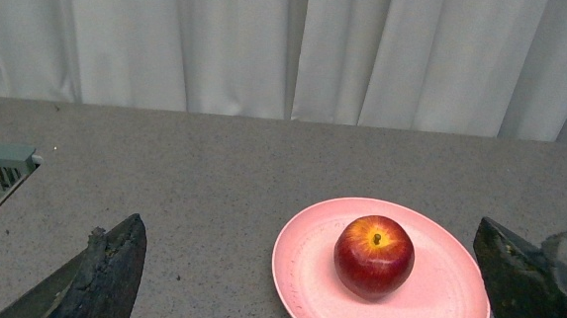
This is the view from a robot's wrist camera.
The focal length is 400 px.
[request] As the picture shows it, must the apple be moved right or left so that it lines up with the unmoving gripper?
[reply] left
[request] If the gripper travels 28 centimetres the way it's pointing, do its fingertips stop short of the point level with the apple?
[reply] no
